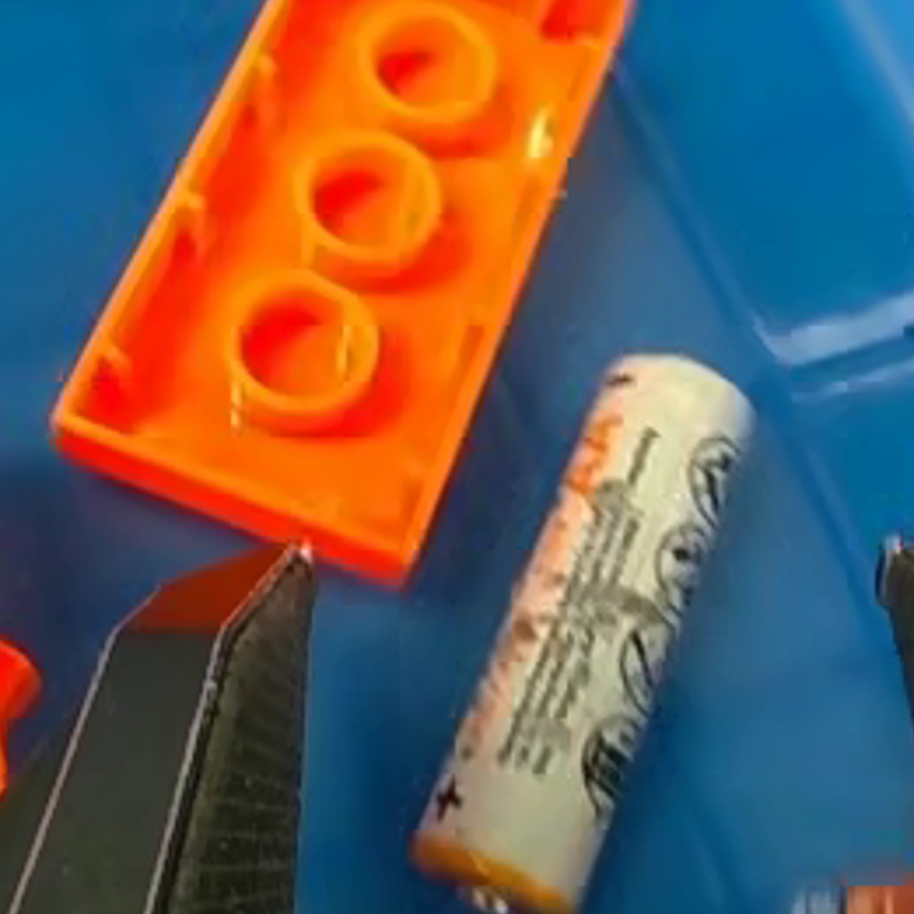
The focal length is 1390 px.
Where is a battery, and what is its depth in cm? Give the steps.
Pixel: (583, 632)
Opposite edges: (485, 907), (685, 357)
Size in pixels = sqrt((685 - 485)^2 + (907 - 357)^2) = 585 px
Real size: about 5.1 cm
Distance from the camera = focal length * real size / size in pixels = 1390 * 5.1 / 585 = 12.1 cm
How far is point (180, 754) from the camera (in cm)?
7.2
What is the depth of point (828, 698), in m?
0.126
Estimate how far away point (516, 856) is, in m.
0.108
